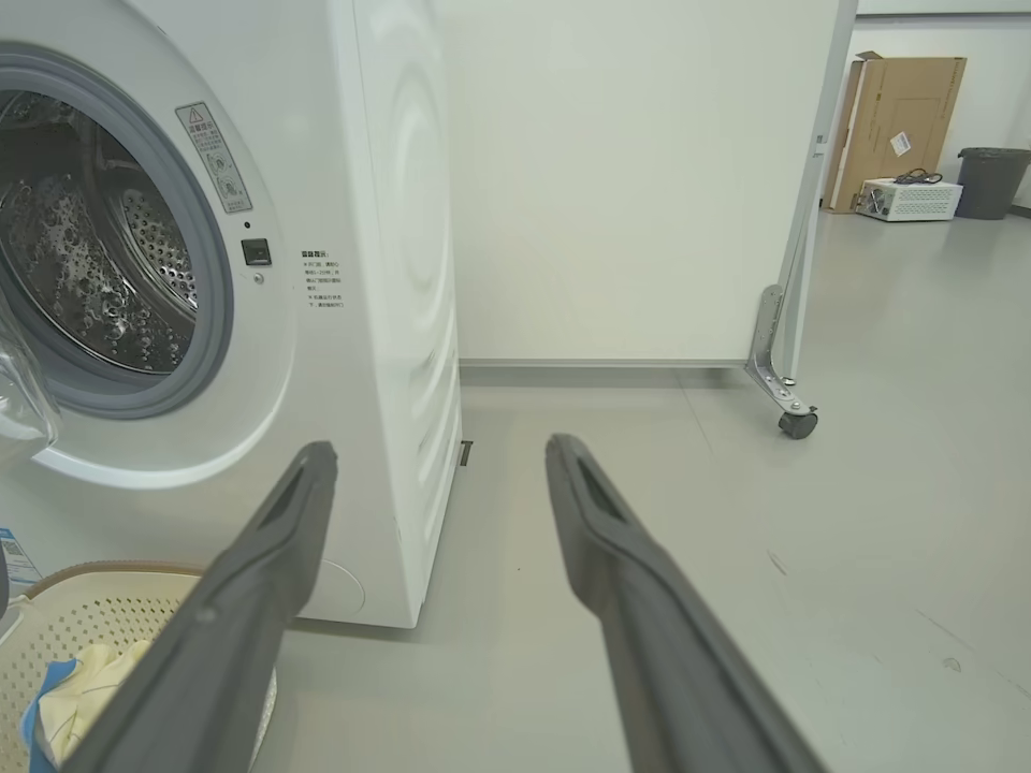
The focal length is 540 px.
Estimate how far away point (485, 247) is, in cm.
103.2
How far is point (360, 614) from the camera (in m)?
0.62
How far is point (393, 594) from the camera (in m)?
0.59
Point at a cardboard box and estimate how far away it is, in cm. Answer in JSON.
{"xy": [896, 107], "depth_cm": 228.3}
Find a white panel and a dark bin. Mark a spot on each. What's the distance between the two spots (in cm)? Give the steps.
White panel: pixel (616, 183), depth: about 95.4 cm
Dark bin: pixel (991, 177), depth: about 231.0 cm
Gap across the image: about 223.9 cm
Depth gap = 231.0 - 95.4 = 135.6 cm
Distance = sqrt(gap across the image^2 + depth gap^2) = sqrt(223.9^2 + 135.6^2) = 261.8 cm
